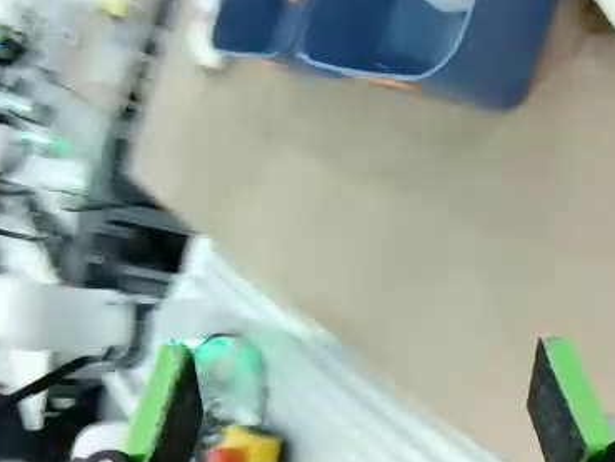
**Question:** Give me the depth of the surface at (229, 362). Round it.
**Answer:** About 93 cm from the camera.

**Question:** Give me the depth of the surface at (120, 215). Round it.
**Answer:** About 203 cm from the camera.

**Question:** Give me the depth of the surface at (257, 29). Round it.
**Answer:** About 71 cm from the camera.

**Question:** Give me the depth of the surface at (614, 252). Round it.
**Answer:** About 35 cm from the camera.

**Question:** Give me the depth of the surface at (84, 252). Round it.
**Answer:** About 195 cm from the camera.

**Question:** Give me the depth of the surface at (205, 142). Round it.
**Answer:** About 85 cm from the camera.

